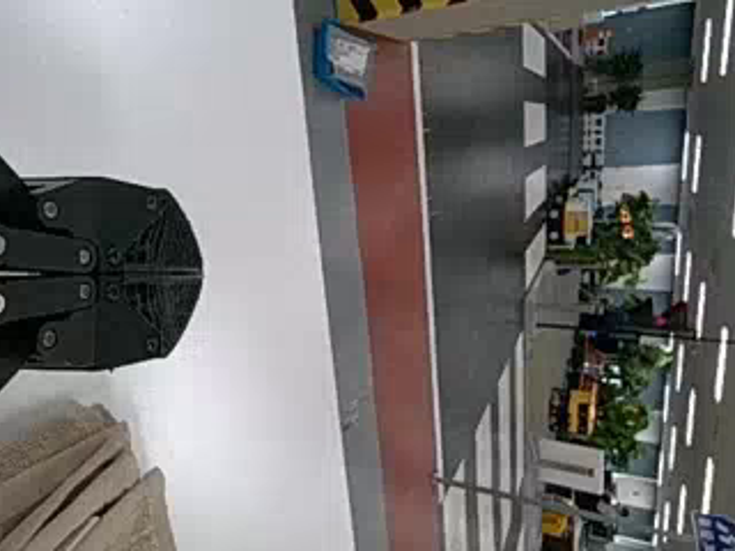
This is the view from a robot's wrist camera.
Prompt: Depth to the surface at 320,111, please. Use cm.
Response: About 199.1 centimeters.

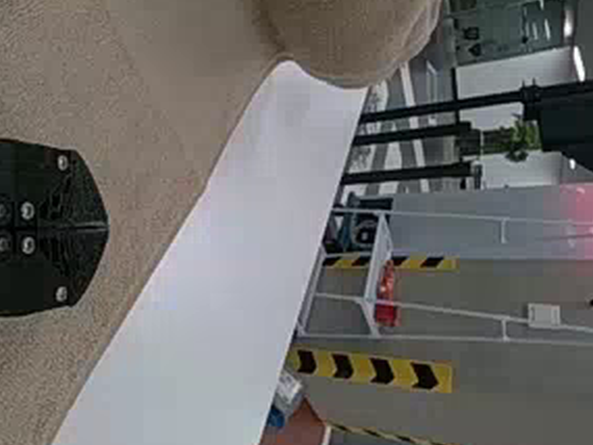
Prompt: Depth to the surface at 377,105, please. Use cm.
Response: About 451.8 centimeters.

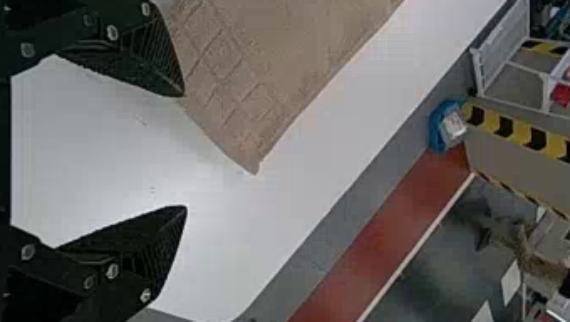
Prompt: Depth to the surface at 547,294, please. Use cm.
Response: About 699.1 centimeters.

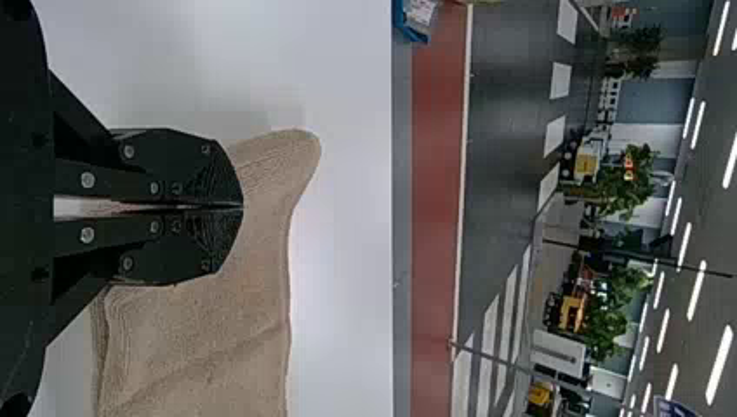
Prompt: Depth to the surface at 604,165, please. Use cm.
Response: About 869.6 centimeters.

